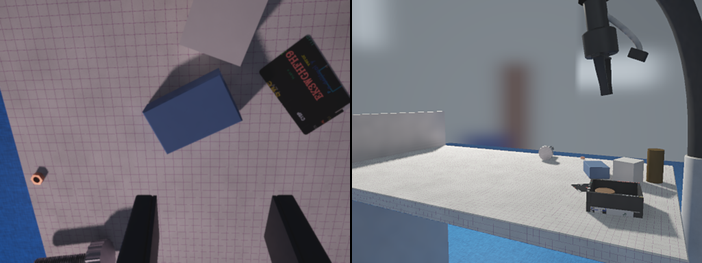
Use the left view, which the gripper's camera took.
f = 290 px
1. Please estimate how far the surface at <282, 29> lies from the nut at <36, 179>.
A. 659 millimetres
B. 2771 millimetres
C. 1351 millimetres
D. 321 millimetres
D.
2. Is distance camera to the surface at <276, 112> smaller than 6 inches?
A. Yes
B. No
B.
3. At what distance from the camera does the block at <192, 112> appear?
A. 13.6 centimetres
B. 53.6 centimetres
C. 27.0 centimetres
C.
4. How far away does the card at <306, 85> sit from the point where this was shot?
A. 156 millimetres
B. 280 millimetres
B.
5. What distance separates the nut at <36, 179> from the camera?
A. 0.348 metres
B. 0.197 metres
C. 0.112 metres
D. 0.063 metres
A.
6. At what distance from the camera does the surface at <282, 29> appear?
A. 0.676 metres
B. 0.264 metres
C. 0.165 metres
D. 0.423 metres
B.
